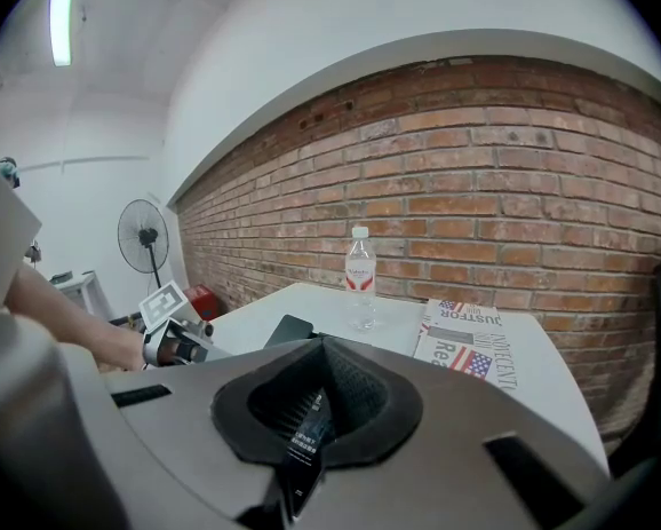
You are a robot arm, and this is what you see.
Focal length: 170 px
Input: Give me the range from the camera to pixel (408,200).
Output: It's 43.4 cm away.
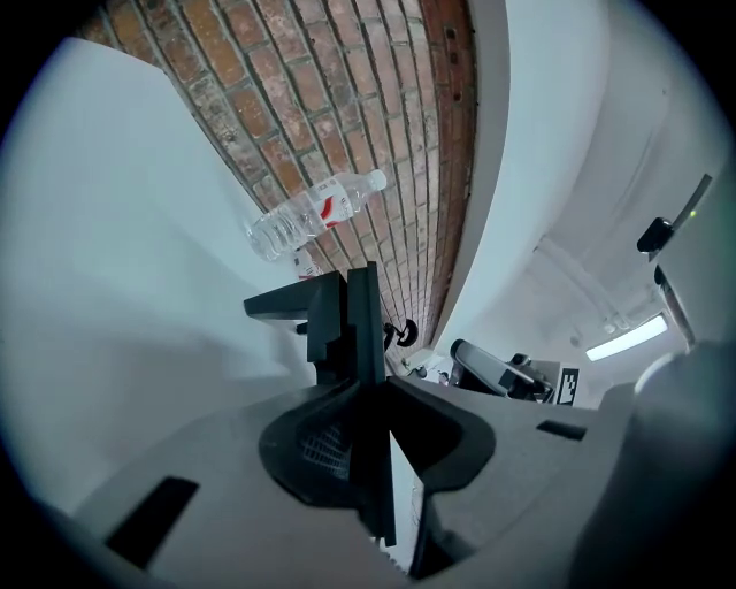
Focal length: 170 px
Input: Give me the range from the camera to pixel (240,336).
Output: It's 12.5 cm away.
